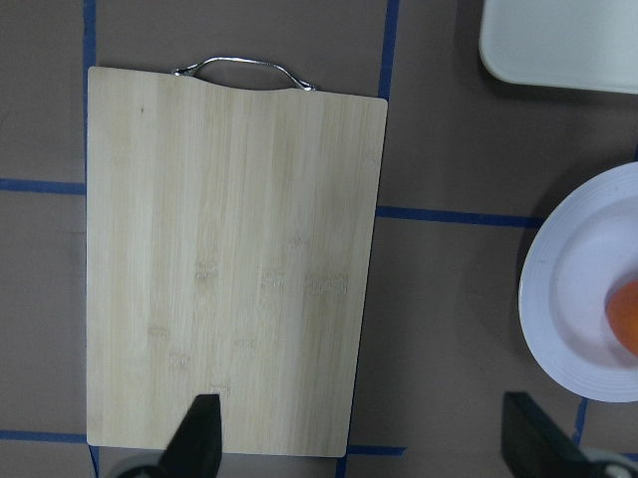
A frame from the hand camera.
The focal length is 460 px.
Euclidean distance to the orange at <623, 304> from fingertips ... 372 mm.
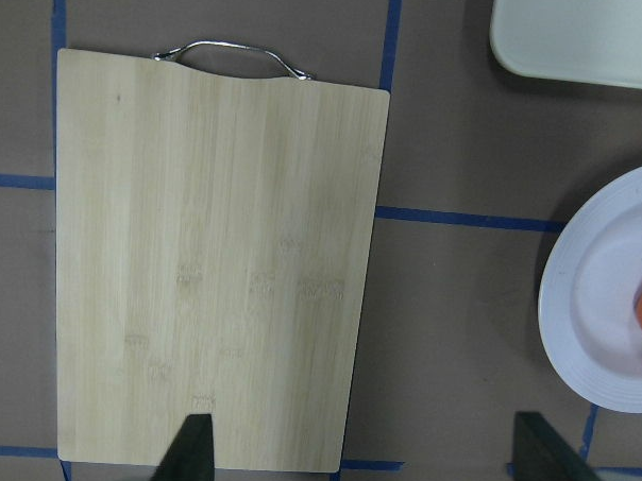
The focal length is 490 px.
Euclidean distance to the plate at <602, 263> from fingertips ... 340 mm.
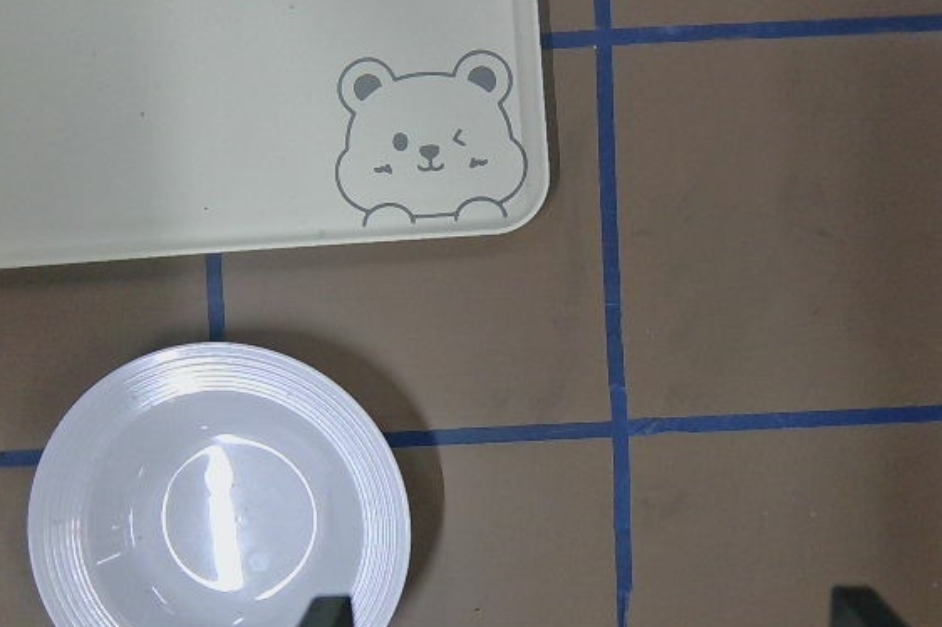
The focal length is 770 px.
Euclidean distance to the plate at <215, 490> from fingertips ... 380 mm.
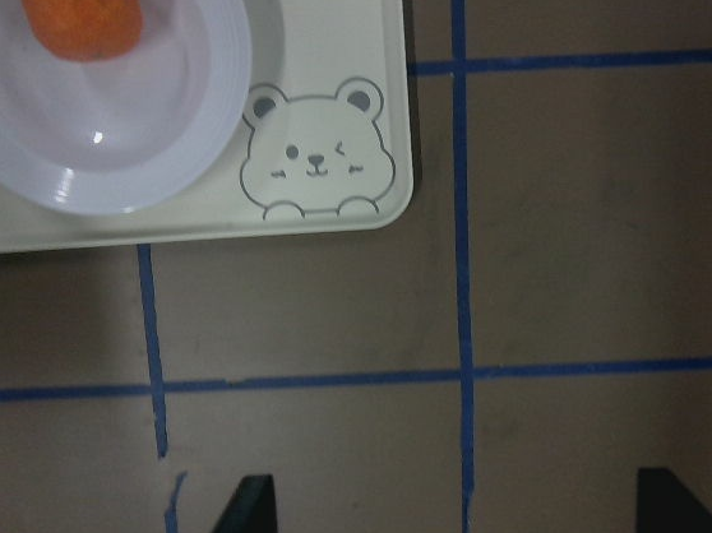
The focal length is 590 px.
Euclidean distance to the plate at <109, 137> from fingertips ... 397 mm.
